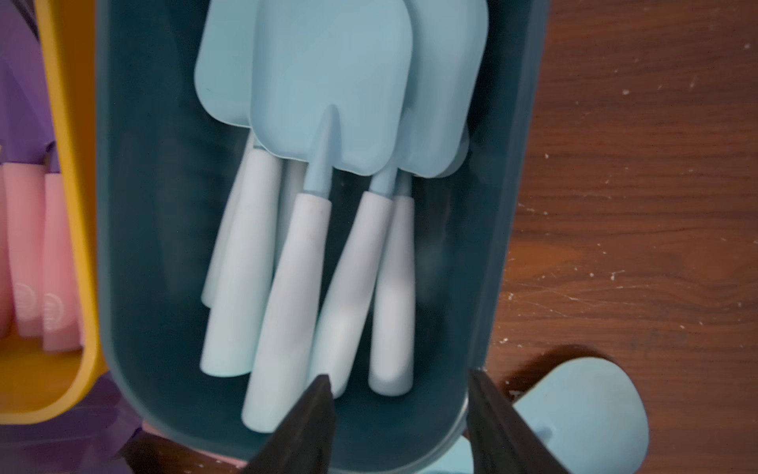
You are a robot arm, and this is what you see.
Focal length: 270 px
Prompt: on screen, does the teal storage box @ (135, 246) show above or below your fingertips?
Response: Above

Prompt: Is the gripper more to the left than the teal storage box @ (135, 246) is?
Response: No

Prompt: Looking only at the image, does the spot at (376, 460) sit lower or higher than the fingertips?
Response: Lower

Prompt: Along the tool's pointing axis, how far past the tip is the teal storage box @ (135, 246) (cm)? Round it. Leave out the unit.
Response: 5

